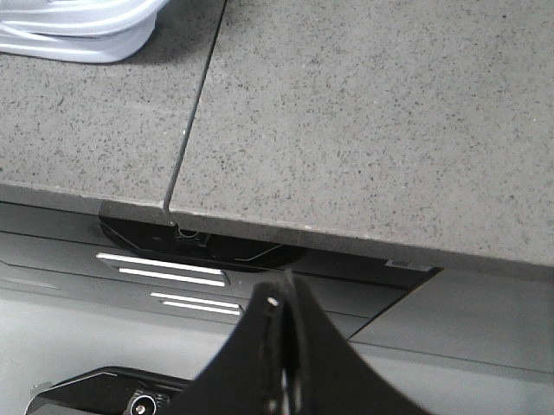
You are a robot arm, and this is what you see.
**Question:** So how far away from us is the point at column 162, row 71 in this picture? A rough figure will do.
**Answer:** ~34 centimeters

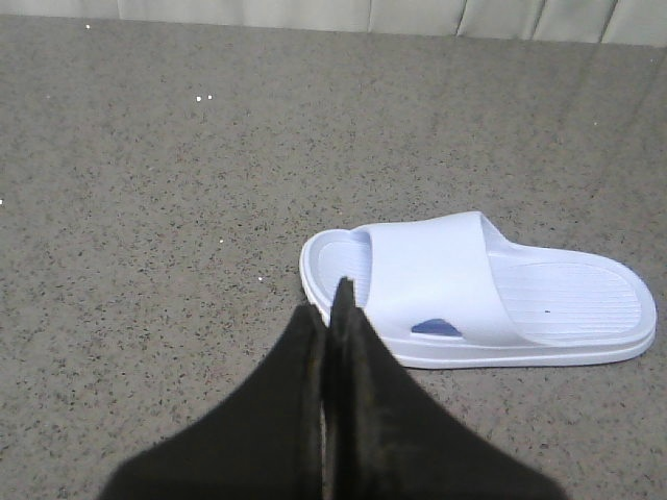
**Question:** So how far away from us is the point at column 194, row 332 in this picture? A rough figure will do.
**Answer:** ~33 centimeters

